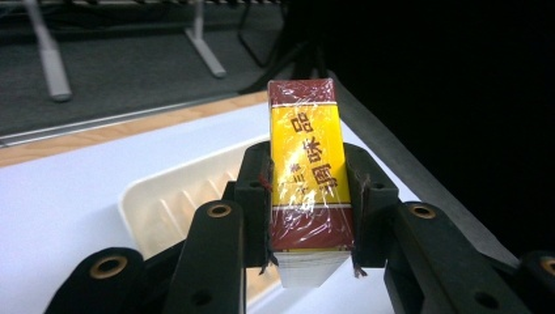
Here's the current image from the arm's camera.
Could you estimate how far the tray seen at (170,196) is from the camera? (in m) A rough figure will do.
Answer: 0.3
Could you estimate how far the point at (210,88) is from the camera? (in m) A rough figure will do.
Answer: 1.5
Could you estimate how far the point at (200,24) is from the camera? (in m) A rough figure will do.
Answer: 1.7
Could you estimate how far the point at (321,62) is from the camera? (in m) A rough figure will do.
Answer: 1.5
Could you estimate how far the point at (55,199) is from the camera? (in m) A rough figure will do.
Answer: 0.3
Could you estimate how far the point at (224,64) is from the camera? (in m) A rough figure will do.
Answer: 1.7
